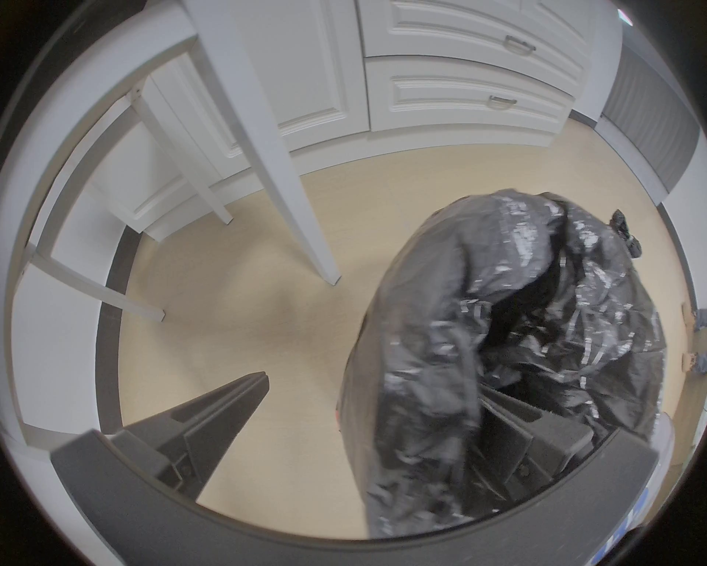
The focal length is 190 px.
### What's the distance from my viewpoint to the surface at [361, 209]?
I'd say 16.1 in.

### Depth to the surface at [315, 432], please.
The depth is 10.1 in.

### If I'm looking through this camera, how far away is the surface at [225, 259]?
16.3 in from the camera.

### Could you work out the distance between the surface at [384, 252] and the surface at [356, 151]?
About 12.6 in apart.

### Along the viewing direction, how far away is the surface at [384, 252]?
About 14.2 in.

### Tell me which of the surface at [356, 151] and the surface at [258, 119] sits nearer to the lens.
That would be the surface at [258, 119].

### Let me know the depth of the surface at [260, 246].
It's roughly 16.2 in from the lens.

